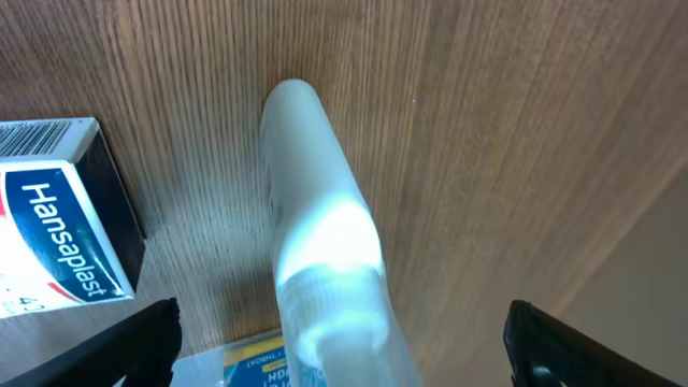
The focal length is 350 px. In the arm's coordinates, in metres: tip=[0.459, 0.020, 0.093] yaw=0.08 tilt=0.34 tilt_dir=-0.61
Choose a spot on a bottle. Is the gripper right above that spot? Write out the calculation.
Bottle: at (345, 343)
Going straight down, the gripper lands at: (287, 134)
Gap right in the picture: about -0.002 m
Gap up in the picture: about 0.009 m (as if seen from straight overhead; perspective puts the point's pixel below the landing spot)
Picture right, in the arm's axes = (cos(yaw), sin(yaw)) = (cos(0.08), sin(0.08)) = (0.997, 0.080)
Picture up, in the arm's axes = (-sin(yaw), cos(yaw)) = (-0.080, 0.997)
Move = gap right * picture right + gap up * picture up = -0.002 * (0.997, 0.080) + 0.009 * (-0.080, 0.997) = (-0.003, 0.009) m
Target = tip + move = (0.459, 0.020) + (-0.003, 0.009) = (0.456, 0.029) m
Length of the move = sqrt((-0.003)^2 + 0.009^2) = 0.009 m
Lined up (within 0.02 m)? 0.009 < 0.02, so yes
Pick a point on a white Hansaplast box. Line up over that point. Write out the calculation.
White Hansaplast box: at (70, 231)
Going straight down, the gripper lands at: (287, 134)
Gap right in the picture: about -0.092 m
Gap up in the picture: about -0.011 m
Picture right, in the arm's axes = (cos(yaw), sin(yaw)) = (cos(0.08), sin(0.08)) = (0.997, 0.080)
Picture up, in the arm's axes = (-sin(yaw), cos(yaw)) = (-0.080, 0.997)
Move = gap right * picture right + gap up * picture up = -0.092 * (0.997, 0.080) + (-0.011) * (-0.080, 0.997) = (-0.091, -0.018) m
Target = tip + move = (0.459, 0.020) + (-0.091, -0.018) = (0.368, 0.002) m
Length of the move = sqrt((-0.091)^2 + (-0.018)^2) = 0.093 m
Lined up to begin with (within 0.02 m)? 0.093 >= 0.02, so no
